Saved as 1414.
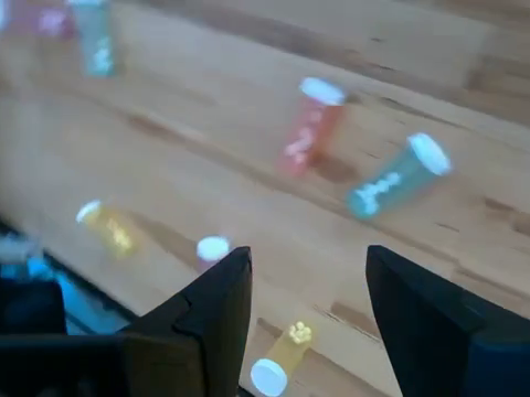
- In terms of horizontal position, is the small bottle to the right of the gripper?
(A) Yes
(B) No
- (B)
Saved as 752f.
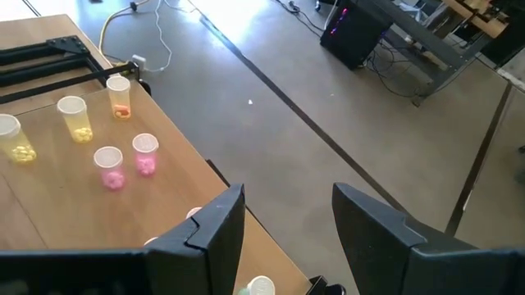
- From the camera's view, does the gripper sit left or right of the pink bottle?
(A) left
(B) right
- (B)
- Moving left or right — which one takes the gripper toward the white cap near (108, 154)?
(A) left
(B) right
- (A)
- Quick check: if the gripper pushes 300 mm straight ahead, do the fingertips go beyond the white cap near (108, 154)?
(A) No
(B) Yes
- (B)
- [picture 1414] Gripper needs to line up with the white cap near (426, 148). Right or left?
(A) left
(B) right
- (B)
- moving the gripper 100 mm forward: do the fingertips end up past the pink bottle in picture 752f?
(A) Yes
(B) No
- (B)
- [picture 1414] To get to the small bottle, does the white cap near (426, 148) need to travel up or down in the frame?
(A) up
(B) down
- (B)
